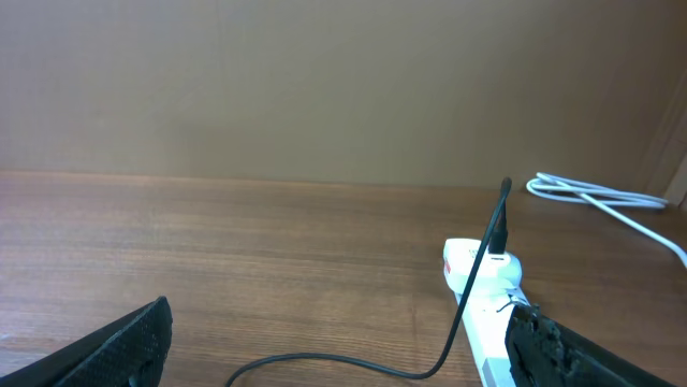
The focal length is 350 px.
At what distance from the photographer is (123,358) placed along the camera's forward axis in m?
0.074

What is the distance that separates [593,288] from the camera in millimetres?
392

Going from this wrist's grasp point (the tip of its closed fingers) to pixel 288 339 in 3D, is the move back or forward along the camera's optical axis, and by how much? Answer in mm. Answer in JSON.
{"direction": "forward", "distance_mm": 225}

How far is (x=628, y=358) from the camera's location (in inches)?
12.15

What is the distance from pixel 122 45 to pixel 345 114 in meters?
0.380

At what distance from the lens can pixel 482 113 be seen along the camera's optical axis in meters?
0.581

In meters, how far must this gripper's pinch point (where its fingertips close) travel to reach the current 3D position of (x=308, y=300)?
0.286

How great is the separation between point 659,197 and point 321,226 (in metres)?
0.608

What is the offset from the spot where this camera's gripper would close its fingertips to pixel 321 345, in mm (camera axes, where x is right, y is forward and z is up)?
(-17, 220, -104)

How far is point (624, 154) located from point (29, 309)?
2.832 ft

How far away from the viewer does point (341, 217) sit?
1.735ft

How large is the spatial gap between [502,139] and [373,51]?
0.882 ft

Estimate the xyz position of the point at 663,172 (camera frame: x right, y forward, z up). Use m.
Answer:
(0.567, 0.604, 0.034)

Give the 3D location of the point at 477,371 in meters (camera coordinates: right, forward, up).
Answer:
(0.116, 0.294, -0.152)

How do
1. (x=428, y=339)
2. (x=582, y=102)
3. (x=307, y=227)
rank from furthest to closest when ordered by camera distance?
(x=582, y=102) > (x=307, y=227) > (x=428, y=339)

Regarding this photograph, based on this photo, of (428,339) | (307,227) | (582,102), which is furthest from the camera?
(582,102)

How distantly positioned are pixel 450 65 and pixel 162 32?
46.2 cm

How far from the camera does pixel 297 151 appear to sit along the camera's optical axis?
24.70 inches

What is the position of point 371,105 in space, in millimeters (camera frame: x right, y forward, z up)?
(53, 585, 145)

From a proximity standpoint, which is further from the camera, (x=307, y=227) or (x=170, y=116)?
(x=170, y=116)

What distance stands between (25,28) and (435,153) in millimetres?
708

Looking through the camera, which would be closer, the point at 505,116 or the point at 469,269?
the point at 469,269

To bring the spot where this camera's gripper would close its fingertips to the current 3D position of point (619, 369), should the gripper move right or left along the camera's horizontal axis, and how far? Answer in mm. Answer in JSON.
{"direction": "right", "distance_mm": 50}

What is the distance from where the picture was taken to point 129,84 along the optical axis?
590 millimetres

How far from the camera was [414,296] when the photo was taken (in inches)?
14.81

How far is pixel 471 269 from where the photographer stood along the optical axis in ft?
1.094

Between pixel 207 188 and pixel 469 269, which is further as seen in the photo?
pixel 207 188
